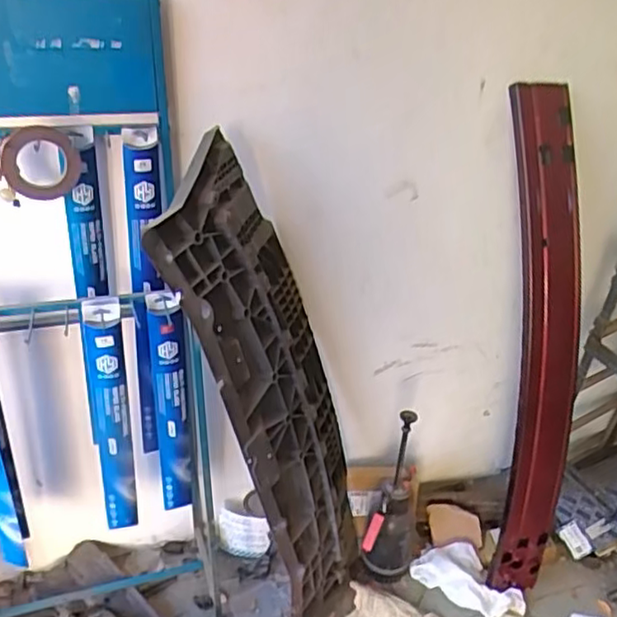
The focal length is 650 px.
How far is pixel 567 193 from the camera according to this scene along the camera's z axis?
146.9cm

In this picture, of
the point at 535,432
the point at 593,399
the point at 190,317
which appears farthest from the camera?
the point at 593,399

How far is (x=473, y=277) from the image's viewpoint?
1582 mm

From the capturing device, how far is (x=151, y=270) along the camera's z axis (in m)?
1.234

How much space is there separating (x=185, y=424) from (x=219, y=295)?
330 millimetres

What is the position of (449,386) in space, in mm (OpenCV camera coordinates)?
(380, 210, 1747)

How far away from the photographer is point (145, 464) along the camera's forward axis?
1500 millimetres

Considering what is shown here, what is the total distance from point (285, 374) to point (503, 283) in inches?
25.34

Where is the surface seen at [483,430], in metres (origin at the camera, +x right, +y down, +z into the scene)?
(0.503, 0.349, 1.864)

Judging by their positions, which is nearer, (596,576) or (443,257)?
(443,257)

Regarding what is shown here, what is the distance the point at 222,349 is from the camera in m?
1.197

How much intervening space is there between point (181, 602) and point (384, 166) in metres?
1.133

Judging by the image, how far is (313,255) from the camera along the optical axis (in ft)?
5.067

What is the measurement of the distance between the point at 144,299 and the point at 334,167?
52.2 centimetres

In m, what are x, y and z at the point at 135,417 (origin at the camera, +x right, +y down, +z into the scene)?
(-0.387, 0.244, 1.453)

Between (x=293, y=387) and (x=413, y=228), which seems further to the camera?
(x=413, y=228)

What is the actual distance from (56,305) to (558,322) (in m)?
1.081

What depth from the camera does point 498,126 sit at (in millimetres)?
1476

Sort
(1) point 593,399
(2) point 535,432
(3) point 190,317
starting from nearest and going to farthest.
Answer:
(3) point 190,317
(2) point 535,432
(1) point 593,399

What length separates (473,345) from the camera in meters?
1.694

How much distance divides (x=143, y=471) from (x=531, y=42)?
1283 millimetres

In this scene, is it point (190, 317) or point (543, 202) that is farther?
point (543, 202)

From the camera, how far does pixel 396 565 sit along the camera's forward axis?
1639mm
